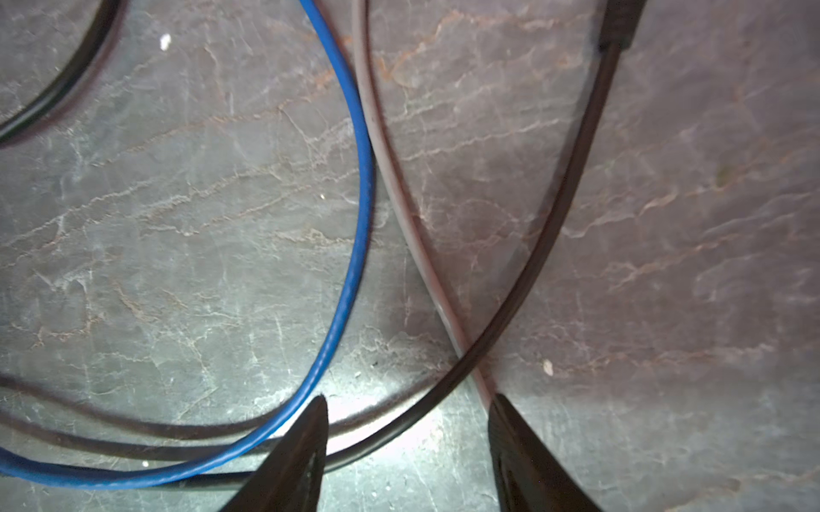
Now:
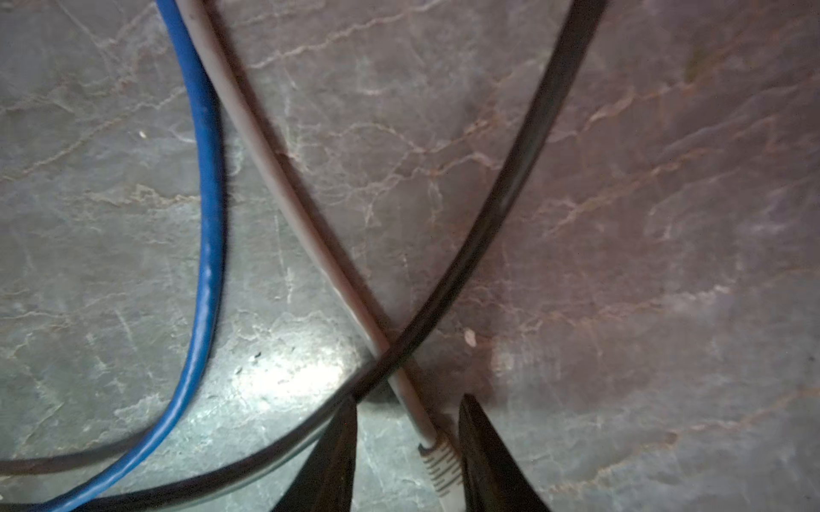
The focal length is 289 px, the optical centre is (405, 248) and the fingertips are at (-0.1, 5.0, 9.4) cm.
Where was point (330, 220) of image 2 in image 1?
[444, 264]
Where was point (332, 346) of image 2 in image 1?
[435, 363]
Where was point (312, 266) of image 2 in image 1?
[427, 297]
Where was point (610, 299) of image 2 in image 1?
[668, 346]
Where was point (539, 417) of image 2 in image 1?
[607, 447]
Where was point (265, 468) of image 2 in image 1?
[355, 455]
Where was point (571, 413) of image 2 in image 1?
[637, 448]
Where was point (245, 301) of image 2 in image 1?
[372, 320]
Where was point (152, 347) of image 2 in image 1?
[295, 348]
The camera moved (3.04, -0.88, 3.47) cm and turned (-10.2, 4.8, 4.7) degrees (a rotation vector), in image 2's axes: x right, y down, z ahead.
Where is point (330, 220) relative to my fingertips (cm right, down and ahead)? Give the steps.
In image 1: (444, 264)
Lens distortion: small
Corrected for the turn = (444, 264) rotated by (10.2, -4.8, -4.7) degrees = (419, 210)
Parallax in x = 419 - 330 = 89 px
Pixels from centre = 419 - 405 = 14 px
Depth = (focal length · move right - pixels from centre · move ahead) / parallax = (289 · 3.04 - 14 · 3.47) / 89 = (878.56 - 48.58) / 89 = 829.98 / 89 = 9.3 cm
Right of the camera = (x - centre x) · depth / focal length = (330 - 405) · 9.3 / 289 = -2.4 cm
Down from the camera = (y - centre y) · depth / focal length = (220 - 248) · 9.3 / 289 = -0.9 cm
Offset = (right, down, depth) - fingertips = (-2.4, -0.9, 9.3) - (-0.1, 5.0, 9.4) = (-2.3, -5.9, -0.1) cm
Between the fingers? no
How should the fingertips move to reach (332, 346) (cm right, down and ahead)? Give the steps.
In image 1: (435, 363)
Lens distortion: small
Corrected for the turn = (435, 363) rotated by (10.2, -4.8, -4.7) degrees = (416, 305)
Parallax in x = 416 - 332 = 84 px
Pixels from centre = 416 - 405 = 11 px
Depth = (focal length · move right - pixels from centre · move ahead) / parallax = (289 · 3.04 - 11 · 3.47) / 84 = (878.56 - 38.17) / 84 = 840.39 / 84 = 10.0 cm
Right of the camera ≈ -2.5 cm
Down from the camera ≈ 3.2 cm
Offset = (right, down, depth) - fingertips = (-2.5, 3.2, 10.0) - (-0.1, 5.0, 9.4) = (-2.4, -1.8, 0.6) cm
Between the fingers? maybe
